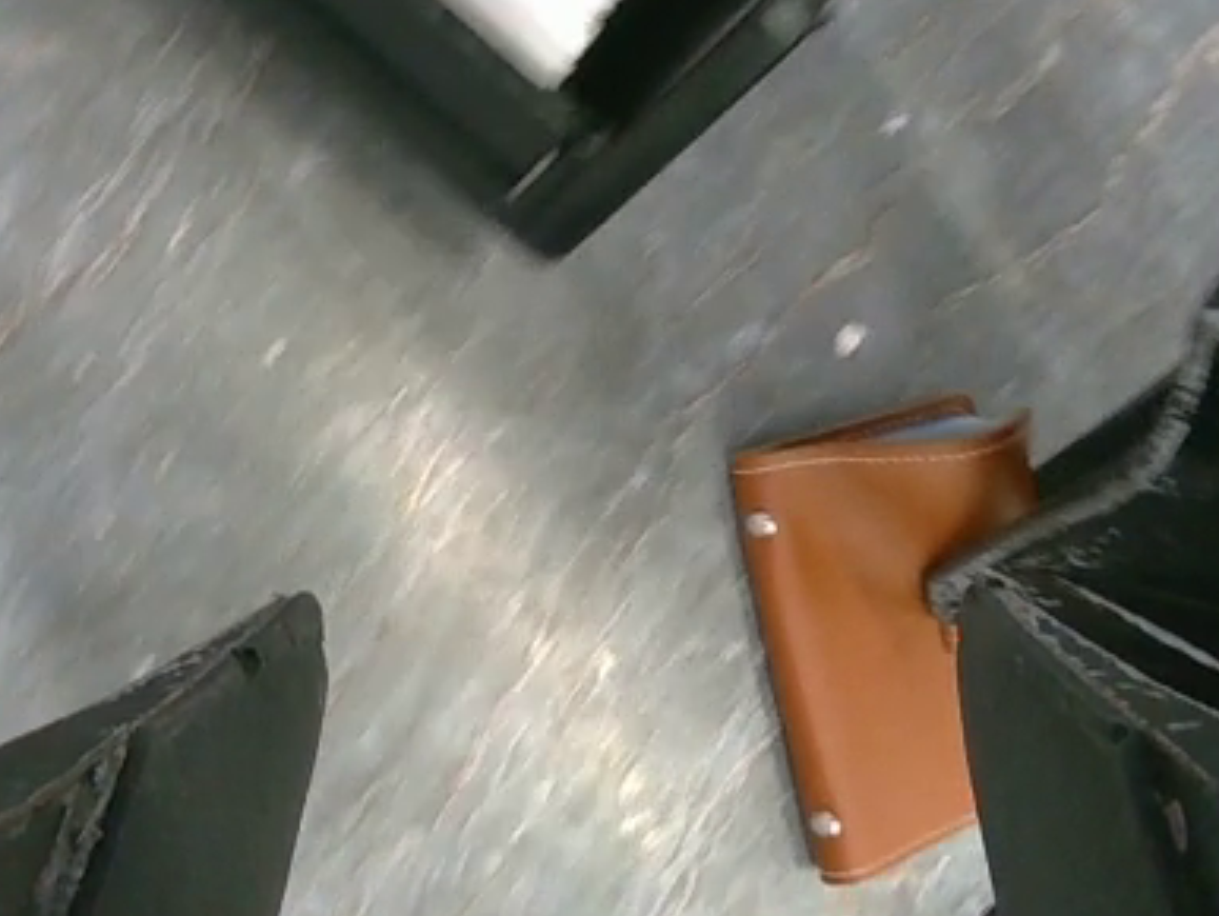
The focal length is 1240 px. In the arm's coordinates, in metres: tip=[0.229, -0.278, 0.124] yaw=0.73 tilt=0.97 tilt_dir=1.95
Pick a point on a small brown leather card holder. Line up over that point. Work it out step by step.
Small brown leather card holder: pixel (857, 510)
Where the gripper would land: (392, 578)
Error right in the picture: about 0.103 m
Error up in the picture: about 0.013 m
Picture right, in the arm's axes = (cos(yaw), sin(yaw)) = (cos(0.73), sin(0.73)) = (0.745, 0.667)
Picture up, in the arm's axes = (-sin(yaw), cos(yaw)) = (-0.667, 0.745)
Move = error right * picture right + error up * picture up = 0.103 * (0.745, 0.667) + 0.013 * (-0.667, 0.745) = (0.068, 0.078) m
New position = tip + move = (0.229, -0.278) + (0.068, 0.078) = (0.297, -0.200) m
Distance to move = sqrt(0.068^2 + 0.078^2) = 0.103 m
Already lined up (within 0.02 m)? 0.103 >= 0.02, so no
